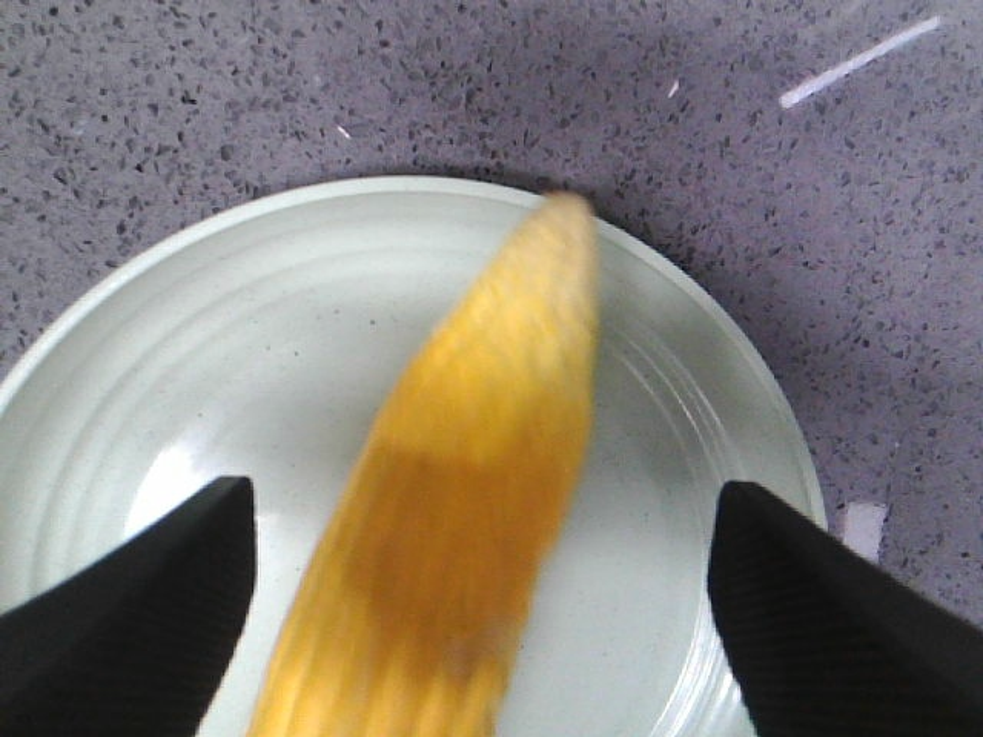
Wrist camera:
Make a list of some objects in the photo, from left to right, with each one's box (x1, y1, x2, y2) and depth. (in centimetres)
1. white plate: [0, 177, 823, 737]; 17.3 cm
2. yellow banana: [249, 193, 597, 737]; 14.1 cm

